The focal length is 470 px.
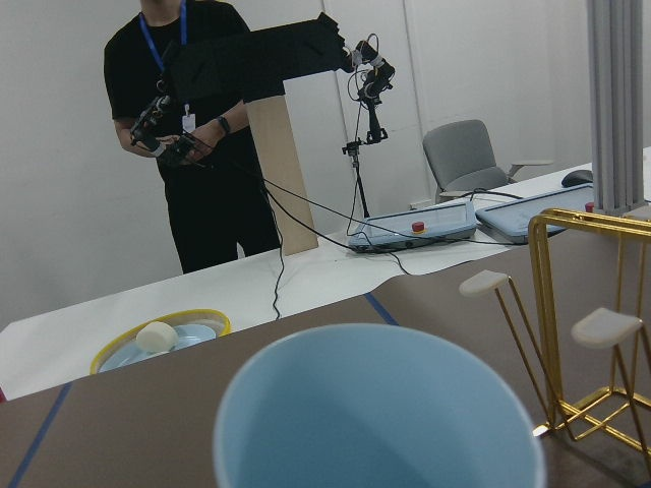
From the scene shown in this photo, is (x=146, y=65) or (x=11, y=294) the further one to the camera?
(x=11, y=294)

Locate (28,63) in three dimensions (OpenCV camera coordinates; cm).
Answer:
(-131.7, -81.1, 208.6)

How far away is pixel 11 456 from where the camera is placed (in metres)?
0.47

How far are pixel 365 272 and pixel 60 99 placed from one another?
6.158 ft

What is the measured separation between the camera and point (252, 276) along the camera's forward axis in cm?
115.5

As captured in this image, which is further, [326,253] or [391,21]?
[391,21]

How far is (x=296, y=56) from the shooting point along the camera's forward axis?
1116 millimetres

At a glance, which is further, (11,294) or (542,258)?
(11,294)

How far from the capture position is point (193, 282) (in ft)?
3.94

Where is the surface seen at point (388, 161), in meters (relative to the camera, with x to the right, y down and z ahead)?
(0.350, -0.475, 2.642)

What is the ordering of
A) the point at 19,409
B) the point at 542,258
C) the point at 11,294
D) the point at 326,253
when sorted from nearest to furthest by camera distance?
the point at 542,258 → the point at 19,409 → the point at 326,253 → the point at 11,294

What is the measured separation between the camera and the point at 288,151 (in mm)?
1176

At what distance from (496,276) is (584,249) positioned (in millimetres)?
439

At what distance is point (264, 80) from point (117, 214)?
1.54 metres

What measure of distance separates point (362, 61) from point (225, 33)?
0.51 metres

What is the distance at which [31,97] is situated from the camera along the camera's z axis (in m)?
2.12

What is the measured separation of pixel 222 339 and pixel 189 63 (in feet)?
2.38

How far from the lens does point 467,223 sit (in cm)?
106.3

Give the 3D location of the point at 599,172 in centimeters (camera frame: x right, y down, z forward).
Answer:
(39.6, -10.7, 68.2)

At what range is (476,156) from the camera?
7.252 feet

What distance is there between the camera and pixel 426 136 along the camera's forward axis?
6.760ft

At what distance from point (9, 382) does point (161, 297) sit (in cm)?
35.3

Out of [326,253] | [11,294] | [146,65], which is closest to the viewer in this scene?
[326,253]
